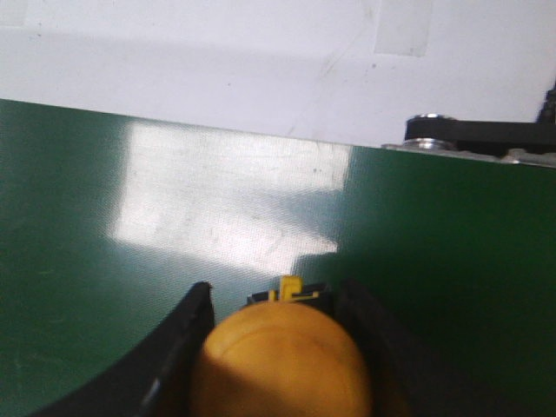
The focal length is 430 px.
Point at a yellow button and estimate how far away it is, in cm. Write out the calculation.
Pixel: (282, 360)
Edges: (200, 359), (363, 359)
Size in pixels = 363 − 200 = 163 px
Actual size ≈ 3.5 cm
Depth = focal length × actual size ÷ size in pixels = 430 × 3.5 ÷ 163 = 9.2 cm
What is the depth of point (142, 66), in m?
0.294
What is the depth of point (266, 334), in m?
0.089
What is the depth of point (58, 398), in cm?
18.9
